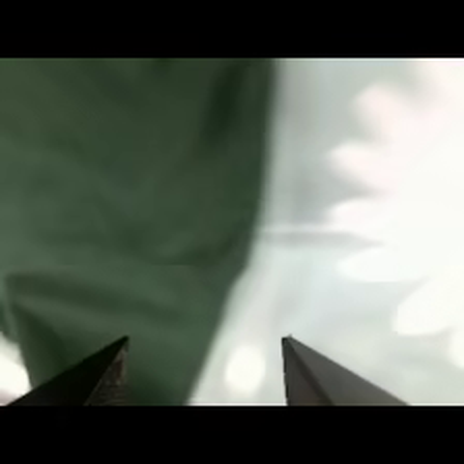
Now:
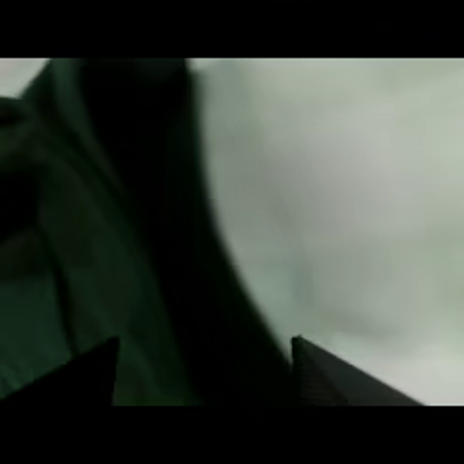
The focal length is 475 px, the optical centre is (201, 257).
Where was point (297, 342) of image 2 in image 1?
on the gripper
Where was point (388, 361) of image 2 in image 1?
out of view
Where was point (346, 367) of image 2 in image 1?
on the gripper
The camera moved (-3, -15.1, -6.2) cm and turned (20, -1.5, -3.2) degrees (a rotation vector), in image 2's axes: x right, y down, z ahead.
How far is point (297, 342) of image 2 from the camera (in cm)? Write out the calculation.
Match in image 1: it moves with the camera, so can't triangulate
Estimated depth ≈ 19.0 cm
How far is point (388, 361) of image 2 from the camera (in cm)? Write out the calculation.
Match in image 1: out of view, so can't triangulate
Estimated depth ≈ 17.7 cm
